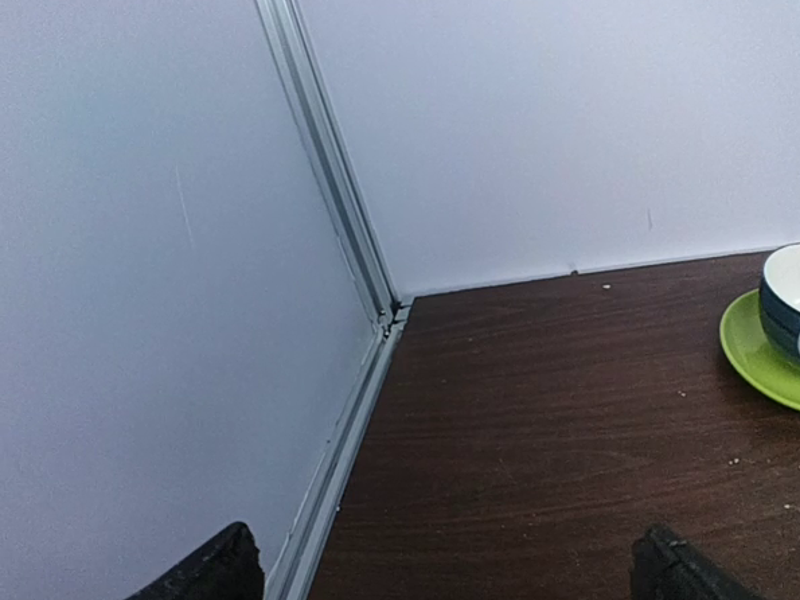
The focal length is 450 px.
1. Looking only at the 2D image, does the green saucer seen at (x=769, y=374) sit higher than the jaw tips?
yes
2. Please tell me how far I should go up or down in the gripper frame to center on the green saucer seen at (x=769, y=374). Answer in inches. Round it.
2 in down
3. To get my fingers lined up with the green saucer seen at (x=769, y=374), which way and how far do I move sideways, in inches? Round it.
9 in right
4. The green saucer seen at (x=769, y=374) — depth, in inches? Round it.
10 in
